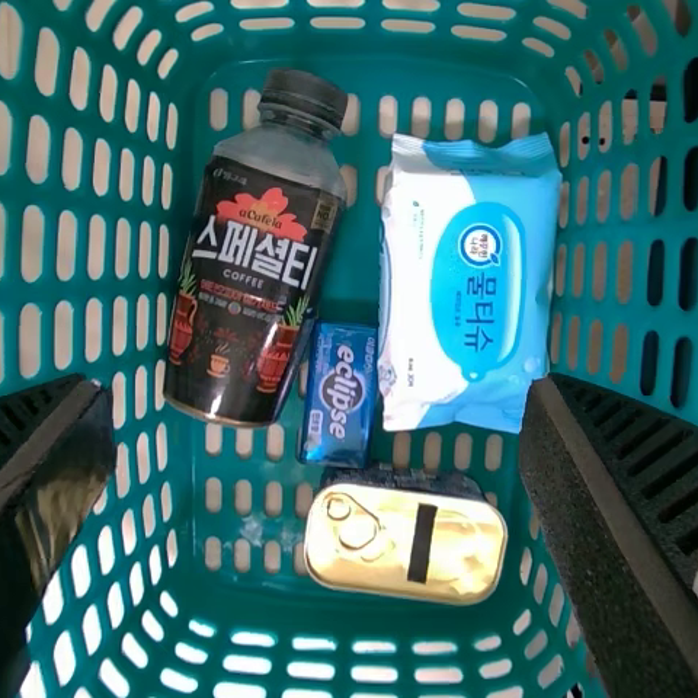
[request] Can you tell whether the bottle is broader than 5 inches? Reply YES or NO.
[reply] NO
[request] i wonder if the tin is wider than 1.7 inches
Reply YES or NO.
[reply] YES
[request] Which is closest to the camera between the bottle and the small blue pack? Use a full sentence.
[reply] Comparing the bottle and the small blue pack, the smaller distance from the camera belongs to the bottle.
[request] From where this photo was taken, how far away is the blue-and-white packet, in inches? Roughly is fine. Use a full sentence.
[reply] The z-distance from the camera to the blue-and-white packet is 10 inches.
[request] From end to end, how long is the tin, in inches? Roughly is fine. Use a full sentence.
[reply] Tip to tip, the tin measures about 4 inches.
[request] What length does the bottle have, in inches? Roughly is fine. Use a full sentence.
[reply] Tip to tip, the bottle measures about 6 inches.
